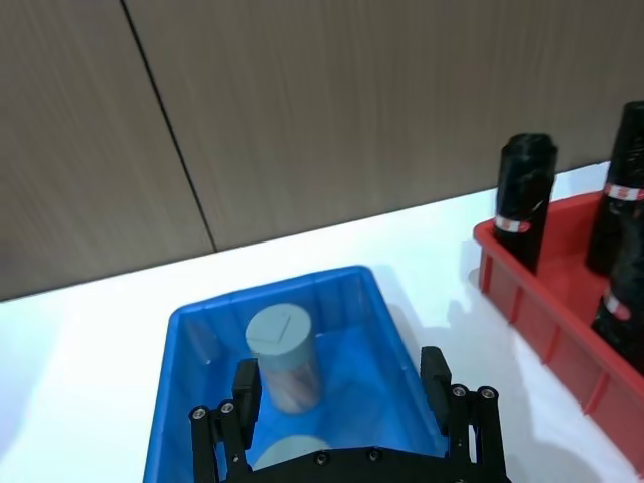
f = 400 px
Prompt: Would you say the blue-grey lid @ (280, 331) is wider than 8 centimeters?
Response: No

